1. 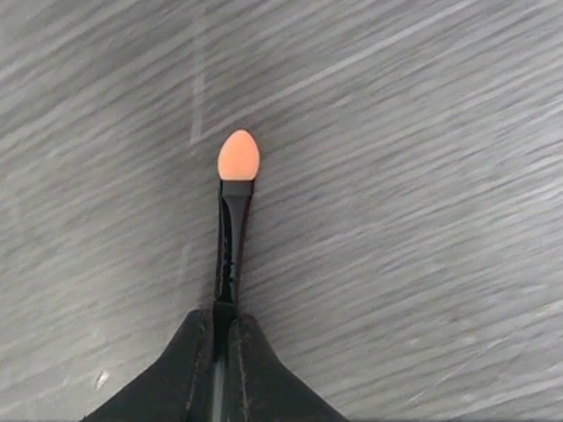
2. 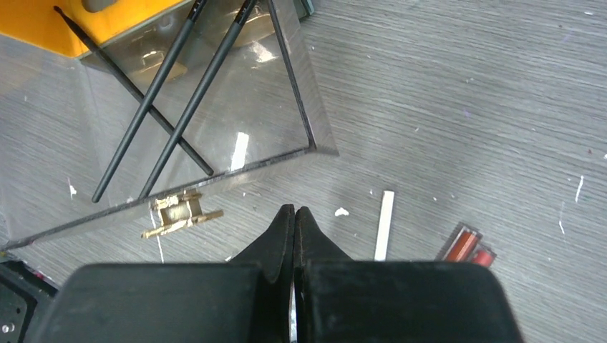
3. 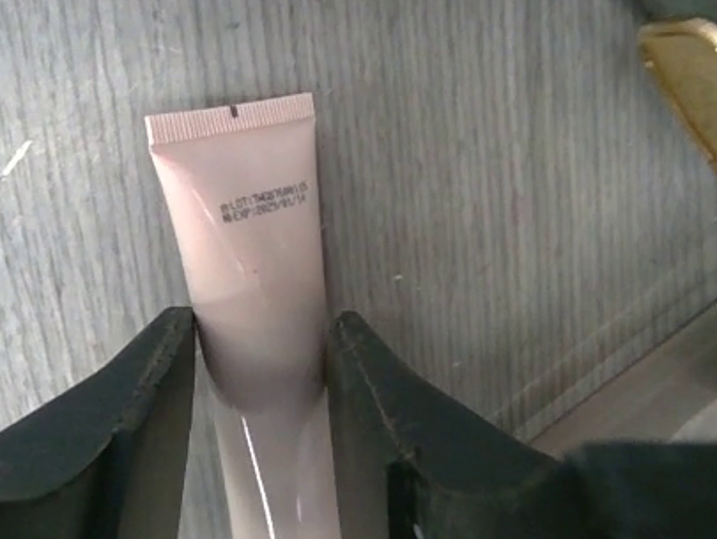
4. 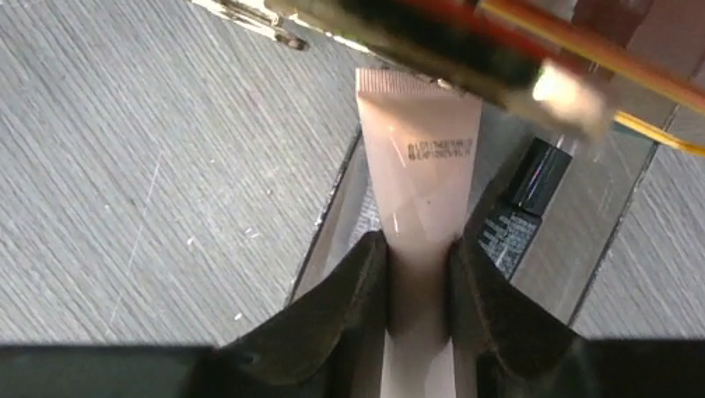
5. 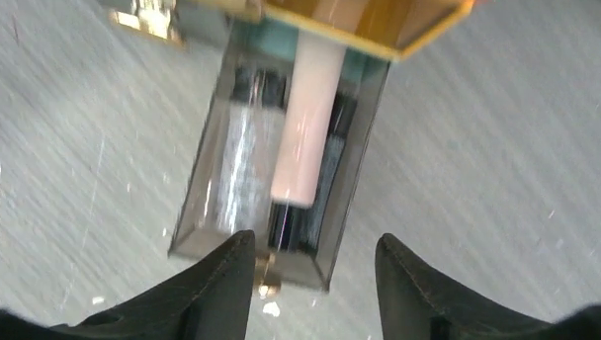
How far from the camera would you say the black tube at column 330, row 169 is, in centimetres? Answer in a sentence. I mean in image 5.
The black tube at column 330, row 169 appears at a camera distance of 25.4cm.

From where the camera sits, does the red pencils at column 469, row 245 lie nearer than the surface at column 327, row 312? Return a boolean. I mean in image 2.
false

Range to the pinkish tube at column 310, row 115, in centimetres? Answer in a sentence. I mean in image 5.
The pinkish tube at column 310, row 115 has a depth from the camera of 22.7cm.

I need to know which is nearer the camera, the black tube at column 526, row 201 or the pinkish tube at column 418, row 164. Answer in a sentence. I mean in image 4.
Checking the black tube at column 526, row 201 against the pinkish tube at column 418, row 164, the one with less depth is the pinkish tube.

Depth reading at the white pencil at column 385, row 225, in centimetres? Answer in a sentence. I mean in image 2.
The distance between the lens and the white pencil at column 385, row 225 is 22.7cm.

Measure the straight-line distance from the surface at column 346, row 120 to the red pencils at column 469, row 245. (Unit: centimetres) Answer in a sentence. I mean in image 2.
The segment joining the surface at column 346, row 120 and the red pencils at column 469, row 245 has a length of 12.2cm.

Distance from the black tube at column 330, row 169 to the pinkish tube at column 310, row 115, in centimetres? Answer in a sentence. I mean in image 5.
distance from the pinkish tube at column 310, row 115 to the black tube at column 330, row 169 is roughly 4.1cm

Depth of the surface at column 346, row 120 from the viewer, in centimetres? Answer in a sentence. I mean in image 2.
From the lens, the surface at column 346, row 120 is about 23.7cm away.

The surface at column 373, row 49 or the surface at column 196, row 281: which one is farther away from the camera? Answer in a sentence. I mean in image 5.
Of the pair the surface at column 373, row 49 and the surface at column 196, row 281, the one farther out is the surface at column 373, row 49.

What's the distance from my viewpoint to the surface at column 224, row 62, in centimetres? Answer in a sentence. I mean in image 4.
Relative to the camera, the surface at column 224, row 62 sits at a depth of 22.5cm.

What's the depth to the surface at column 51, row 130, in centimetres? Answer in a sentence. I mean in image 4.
The surface at column 51, row 130 is at a depth of 23.4cm.

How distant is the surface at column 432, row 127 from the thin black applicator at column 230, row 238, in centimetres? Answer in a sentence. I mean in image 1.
From the thin black applicator at column 230, row 238 to the surface at column 432, row 127 it is 5.1cm.

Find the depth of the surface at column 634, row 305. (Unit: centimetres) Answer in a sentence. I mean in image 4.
The estimated depth of the surface at column 634, row 305 from the camera is 23.3cm.

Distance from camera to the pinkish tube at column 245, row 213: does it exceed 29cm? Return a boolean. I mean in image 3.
false

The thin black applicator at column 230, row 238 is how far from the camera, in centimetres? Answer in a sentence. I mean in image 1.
Seen from the camera, the thin black applicator at column 230, row 238 lies at a depth of 14.1cm.

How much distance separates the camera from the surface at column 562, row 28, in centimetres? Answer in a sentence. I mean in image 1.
Relative to the camera, the surface at column 562, row 28 sits at a depth of 12.8cm.

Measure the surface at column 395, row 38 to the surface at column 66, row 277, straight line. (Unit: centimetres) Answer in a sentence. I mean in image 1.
Measured point to point, the surface at column 395, row 38 and the surface at column 66, row 277 are 9.5cm apart.

